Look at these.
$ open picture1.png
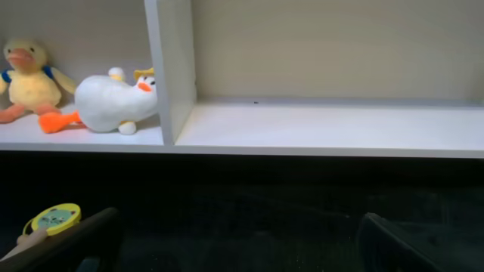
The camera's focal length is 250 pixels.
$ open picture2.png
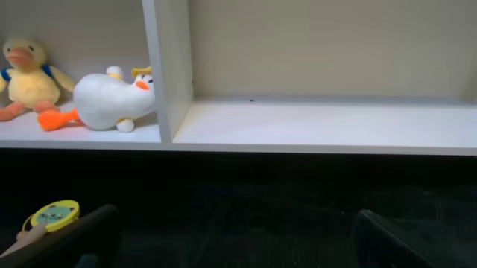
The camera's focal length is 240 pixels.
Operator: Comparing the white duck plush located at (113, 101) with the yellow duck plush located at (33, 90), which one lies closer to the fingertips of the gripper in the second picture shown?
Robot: white duck plush
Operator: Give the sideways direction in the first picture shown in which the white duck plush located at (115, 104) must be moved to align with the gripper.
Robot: right
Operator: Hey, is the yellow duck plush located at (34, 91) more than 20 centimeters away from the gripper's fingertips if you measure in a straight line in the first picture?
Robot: yep
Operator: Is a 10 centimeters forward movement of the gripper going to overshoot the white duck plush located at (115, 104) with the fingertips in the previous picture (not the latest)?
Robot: nope
